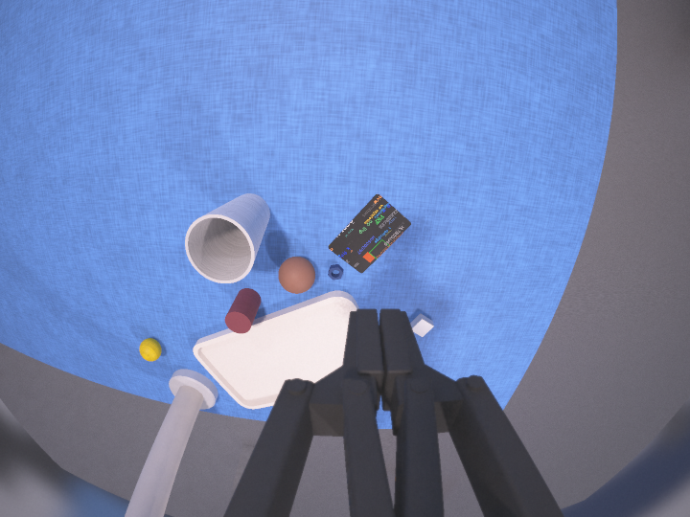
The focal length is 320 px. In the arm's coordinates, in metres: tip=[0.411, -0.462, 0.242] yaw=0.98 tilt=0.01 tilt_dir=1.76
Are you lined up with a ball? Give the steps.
Ball: at (296, 275)
Spot straight below the gripper: (357, 179)
Error right in the image ≈ -0.065 m
Error up in the image ≈ -0.094 m
Image right, in the arm's axes = (cos(yaw), sin(yaw)) = (cos(0.98), sin(0.98)) = (0.557, 0.830)
Image up, in the arm's axes = (-sin(yaw), cos(yaw)) = (-0.830, 0.557)
Move = error right * image right + error up * image up = -0.065 * (0.557, 0.830) + (-0.094) * (-0.830, 0.557) = (0.042, -0.106) m
New position = tip + move = (0.411, -0.462) + (0.042, -0.106) = (0.453, -0.568) m
Length of the move = sqrt(0.042^2 + (-0.106)^2) = 0.114 m
Lined up (within 0.02 m)? 0.114 >= 0.02, so no
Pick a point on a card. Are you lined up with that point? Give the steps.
Card: at (369, 234)
Spot straight below the gripper: (357, 179)
Error right in the image ≈ 0.014 m
Error up in the image ≈ -0.063 m
Image right, in the arm's axes = (cos(yaw), sin(yaw)) = (cos(0.98), sin(0.98)) = (0.557, 0.830)
Image up, in the arm's axes = (-sin(yaw), cos(yaw)) = (-0.830, 0.557)
Move = error right * image right + error up * image up = 0.014 * (0.557, 0.830) + (-0.063) * (-0.830, 0.557) = (0.060, -0.023) m
New position = tip + move = (0.411, -0.462) + (0.060, -0.023) = (0.471, -0.485) m
Length of the move = sqrt(0.060^2 + (-0.023)^2) = 0.064 m
Lined up (within 0.02 m)? 0.064 >= 0.02, so no
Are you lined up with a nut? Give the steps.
Nut: at (333, 275)
Spot straight below the gripper: (357, 179)
Error right in the image ≈ -0.027 m
Error up in the image ≈ -0.114 m
Image right, in the arm's axes = (cos(yaw), sin(yaw)) = (cos(0.98), sin(0.98)) = (0.557, 0.830)
Image up, in the arm's axes = (-sin(yaw), cos(yaw)) = (-0.830, 0.557)
Move = error right * image right + error up * image up = -0.027 * (0.557, 0.830) + (-0.114) * (-0.830, 0.557) = (0.080, -0.086) m
New position = tip + move = (0.411, -0.462) + (0.080, -0.086) = (0.491, -0.548) m
Length of the move = sqrt(0.080^2 + (-0.086)^2) = 0.117 m
Lined up (within 0.02 m)? 0.117 >= 0.02, so no
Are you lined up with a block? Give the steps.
Block: at (422, 325)
Spot straight below the gripper: (357, 179)
Error right in the image ≈ 0.089 m
Error up in the image ≈ -0.185 m
Image right, in the arm's axes = (cos(yaw), sin(yaw)) = (cos(0.98), sin(0.98)) = (0.557, 0.830)
Image up, in the arm's axes = (-sin(yaw), cos(yaw)) = (-0.830, 0.557)
Move = error right * image right + error up * image up = 0.089 * (0.557, 0.830) + (-0.185) * (-0.830, 0.557) = (0.203, -0.029) m
New position = tip + move = (0.411, -0.462) + (0.203, -0.029) = (0.614, -0.491) m
Length of the move = sqrt(0.203^2 + (-0.029)^2) = 0.205 m
Lined up (within 0.02 m)? 0.205 >= 0.02, so no
